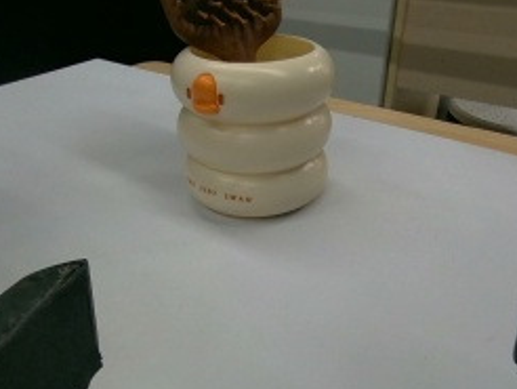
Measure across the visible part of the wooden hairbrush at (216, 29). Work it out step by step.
True size ≈ 6.3 cm
Edges: (173, 29), (274, 29)
Size in the image = 274 - 173 = 101 px
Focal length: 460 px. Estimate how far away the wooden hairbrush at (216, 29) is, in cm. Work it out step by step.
Depth = focal length · true size / size in the image = 460 · 6.3 / 101 = 28.7 cm
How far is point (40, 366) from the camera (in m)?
0.070
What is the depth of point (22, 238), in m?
0.292
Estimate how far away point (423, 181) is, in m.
0.347
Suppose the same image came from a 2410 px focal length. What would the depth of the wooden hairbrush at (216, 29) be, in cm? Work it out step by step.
Depth = focal length · true size / size in the image = 2410 · 6.3 / 101 = 150.3 cm
